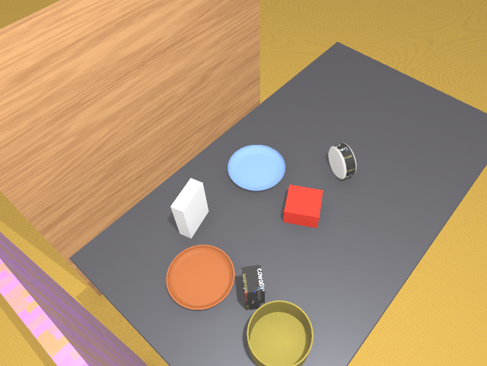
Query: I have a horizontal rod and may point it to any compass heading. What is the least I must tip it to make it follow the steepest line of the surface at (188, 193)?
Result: Approx. 0 deg
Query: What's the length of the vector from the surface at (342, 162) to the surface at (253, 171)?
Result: Approx. 22.5 centimetres
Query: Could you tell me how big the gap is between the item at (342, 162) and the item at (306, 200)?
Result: Approx. 7.3 centimetres
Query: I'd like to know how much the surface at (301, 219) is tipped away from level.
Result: Approx. 90 deg
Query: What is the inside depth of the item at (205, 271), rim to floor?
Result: Approx. 1.2 centimetres
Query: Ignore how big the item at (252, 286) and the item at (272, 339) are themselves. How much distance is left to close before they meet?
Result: Approx. 1.1 centimetres
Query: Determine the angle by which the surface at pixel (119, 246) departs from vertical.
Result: Approx. 90 deg
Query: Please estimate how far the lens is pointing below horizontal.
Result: Approx. 54 deg
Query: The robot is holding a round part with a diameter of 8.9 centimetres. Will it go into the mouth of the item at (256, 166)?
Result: Yes
